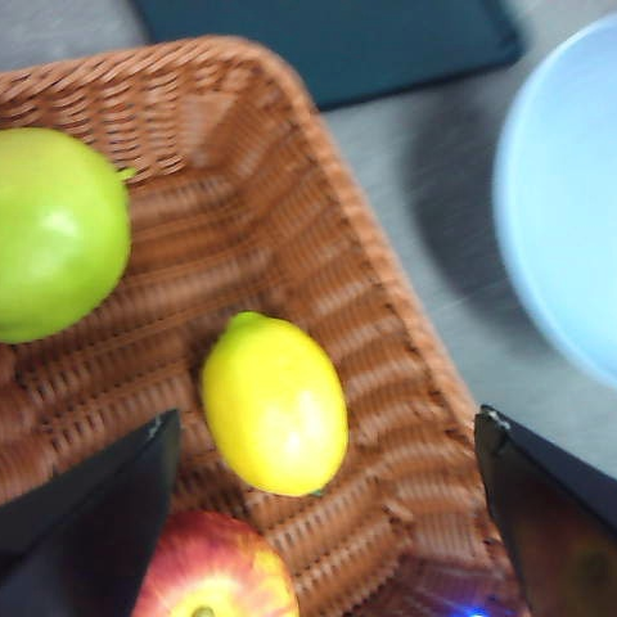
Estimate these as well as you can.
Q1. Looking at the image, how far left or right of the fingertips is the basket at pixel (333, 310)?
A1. 0.2 cm to the right.

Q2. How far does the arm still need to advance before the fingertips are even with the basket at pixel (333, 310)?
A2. Roughly 15.2 cm.

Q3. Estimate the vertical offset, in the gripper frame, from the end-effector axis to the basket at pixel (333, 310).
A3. 2.9 cm down.

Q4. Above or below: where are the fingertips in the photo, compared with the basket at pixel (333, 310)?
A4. Below.

